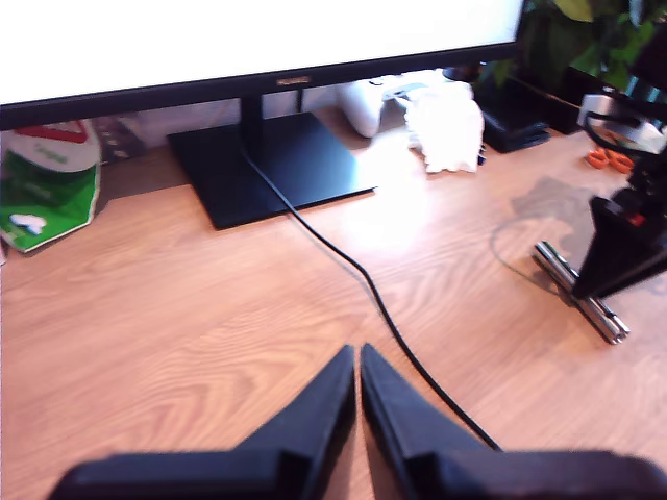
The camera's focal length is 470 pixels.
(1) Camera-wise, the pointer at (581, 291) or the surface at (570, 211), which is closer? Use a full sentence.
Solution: Depth-wise, of the pointer at (581, 291) and the surface at (570, 211), the nearer is the pointer at (581, 291).
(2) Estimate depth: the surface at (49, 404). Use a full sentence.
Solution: From the lens, the surface at (49, 404) is about 0.306 m away.
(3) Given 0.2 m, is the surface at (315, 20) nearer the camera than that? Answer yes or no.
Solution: No.
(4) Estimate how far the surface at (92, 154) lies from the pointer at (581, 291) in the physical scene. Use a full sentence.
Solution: As the crow flies, the pointer at (581, 291) to the surface at (92, 154) is 0.440 m.
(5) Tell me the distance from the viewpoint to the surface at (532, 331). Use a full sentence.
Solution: From the viewpoint of this photo, the surface at (532, 331) is 0.389 m away.
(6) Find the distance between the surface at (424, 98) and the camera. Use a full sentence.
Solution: The z-distance from the camera to the surface at (424, 98) is 0.569 m.
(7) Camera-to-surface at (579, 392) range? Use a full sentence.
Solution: The camera sees the surface at (579, 392) at a depth of 0.350 m.
